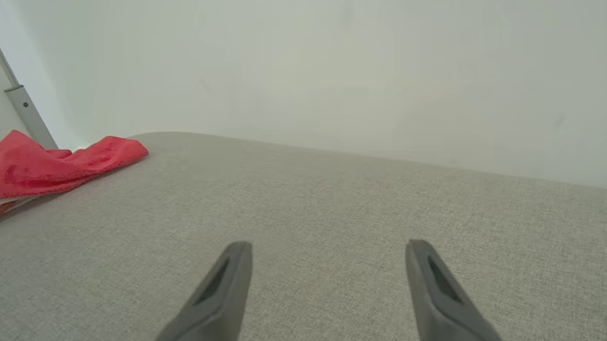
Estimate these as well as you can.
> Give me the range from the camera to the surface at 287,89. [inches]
~23.8 in
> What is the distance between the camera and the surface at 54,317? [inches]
~9.9 in
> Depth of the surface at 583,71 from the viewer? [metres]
~0.371 m
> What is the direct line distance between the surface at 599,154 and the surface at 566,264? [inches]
~10.1 in
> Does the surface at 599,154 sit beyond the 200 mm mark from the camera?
Yes
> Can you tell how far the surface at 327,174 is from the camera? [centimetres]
~36.2 cm
